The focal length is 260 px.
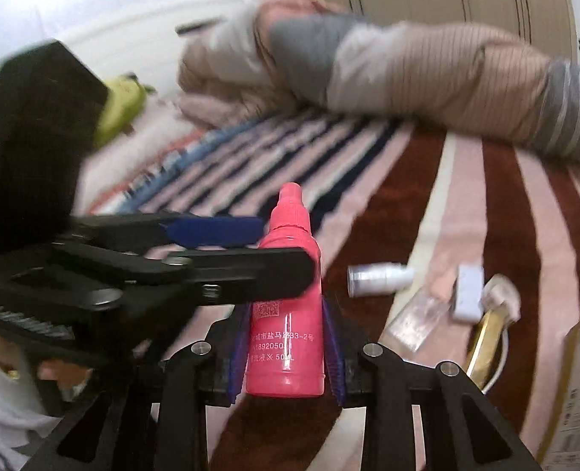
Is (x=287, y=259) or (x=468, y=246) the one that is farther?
(x=468, y=246)

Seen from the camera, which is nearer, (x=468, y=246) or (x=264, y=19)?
(x=468, y=246)

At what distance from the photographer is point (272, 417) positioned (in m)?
0.164

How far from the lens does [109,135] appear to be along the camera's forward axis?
0.623 metres

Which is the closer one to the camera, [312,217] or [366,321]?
[366,321]

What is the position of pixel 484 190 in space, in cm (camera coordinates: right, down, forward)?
(26.9, -6.1, 28.6)

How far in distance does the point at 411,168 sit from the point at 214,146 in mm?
441

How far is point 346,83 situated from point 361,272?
422mm

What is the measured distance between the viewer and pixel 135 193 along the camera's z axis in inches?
19.38

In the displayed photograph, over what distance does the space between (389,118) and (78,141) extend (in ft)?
1.984

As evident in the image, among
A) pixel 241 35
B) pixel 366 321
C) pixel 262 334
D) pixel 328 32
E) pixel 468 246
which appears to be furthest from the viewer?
pixel 241 35

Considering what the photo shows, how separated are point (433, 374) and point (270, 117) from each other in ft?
2.356

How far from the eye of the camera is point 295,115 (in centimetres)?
64.8

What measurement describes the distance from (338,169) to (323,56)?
0.904ft

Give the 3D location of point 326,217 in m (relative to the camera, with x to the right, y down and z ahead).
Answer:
(0.043, -0.022, 0.312)

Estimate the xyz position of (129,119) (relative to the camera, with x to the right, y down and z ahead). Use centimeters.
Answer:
(-52.0, -37.9, 67.7)

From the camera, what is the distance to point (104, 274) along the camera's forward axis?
2.69 inches

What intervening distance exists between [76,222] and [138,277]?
3.48 inches

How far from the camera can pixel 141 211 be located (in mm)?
437

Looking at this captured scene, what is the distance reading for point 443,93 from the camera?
0.380 meters

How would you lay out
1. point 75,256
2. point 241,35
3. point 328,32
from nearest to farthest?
1. point 75,256
2. point 328,32
3. point 241,35

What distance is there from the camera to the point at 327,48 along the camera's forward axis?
0.448 metres

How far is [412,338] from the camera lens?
0.172m
